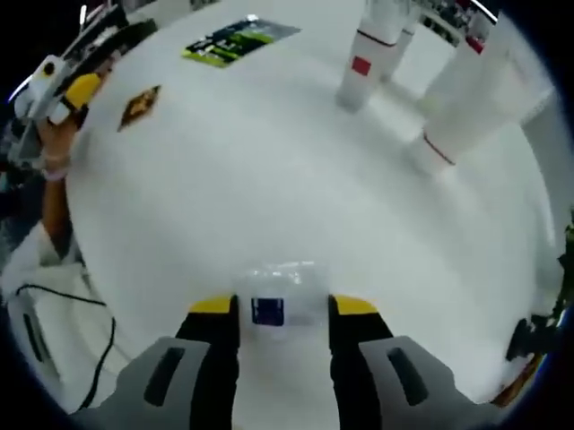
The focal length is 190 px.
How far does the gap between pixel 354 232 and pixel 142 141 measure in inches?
9.09

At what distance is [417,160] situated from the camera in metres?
0.146

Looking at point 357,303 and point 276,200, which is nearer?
point 357,303

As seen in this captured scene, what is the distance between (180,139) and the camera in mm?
154

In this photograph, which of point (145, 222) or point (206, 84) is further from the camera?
point (206, 84)

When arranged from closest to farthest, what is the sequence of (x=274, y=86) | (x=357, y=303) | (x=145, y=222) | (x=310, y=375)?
(x=357, y=303)
(x=310, y=375)
(x=145, y=222)
(x=274, y=86)

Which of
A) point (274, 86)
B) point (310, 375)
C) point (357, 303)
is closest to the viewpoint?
point (357, 303)

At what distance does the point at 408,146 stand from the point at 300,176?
11.9 centimetres

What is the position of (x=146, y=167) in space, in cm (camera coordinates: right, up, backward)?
(-13.8, 4.7, -14.8)

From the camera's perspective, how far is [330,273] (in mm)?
131

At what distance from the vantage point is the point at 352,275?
0.430 feet

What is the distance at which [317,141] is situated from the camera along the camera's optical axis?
0.502ft

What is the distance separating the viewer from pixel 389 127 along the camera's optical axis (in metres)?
0.159

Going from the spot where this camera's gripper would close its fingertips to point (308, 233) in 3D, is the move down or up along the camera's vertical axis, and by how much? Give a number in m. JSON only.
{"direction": "up", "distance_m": 0.041}

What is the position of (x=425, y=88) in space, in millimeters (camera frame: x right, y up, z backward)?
(211, 190, -180)

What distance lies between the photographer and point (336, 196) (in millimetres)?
143

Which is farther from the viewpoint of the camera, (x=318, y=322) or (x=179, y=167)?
(x=179, y=167)

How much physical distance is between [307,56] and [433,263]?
0.274 m

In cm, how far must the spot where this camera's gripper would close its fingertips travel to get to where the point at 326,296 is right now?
1.9

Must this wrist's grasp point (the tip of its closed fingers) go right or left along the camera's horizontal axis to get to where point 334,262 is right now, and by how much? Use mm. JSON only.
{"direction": "right", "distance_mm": 25}

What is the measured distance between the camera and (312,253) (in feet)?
0.440

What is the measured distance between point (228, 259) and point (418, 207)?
0.167m

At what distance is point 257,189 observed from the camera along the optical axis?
0.143 m

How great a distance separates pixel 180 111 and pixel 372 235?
0.732ft

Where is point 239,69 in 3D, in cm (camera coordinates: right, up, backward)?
(-5.6, 17.3, -17.5)

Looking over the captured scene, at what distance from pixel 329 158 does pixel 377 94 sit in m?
0.115

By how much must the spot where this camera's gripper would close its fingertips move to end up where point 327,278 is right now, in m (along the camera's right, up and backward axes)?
(0.019, 0.009, -0.003)
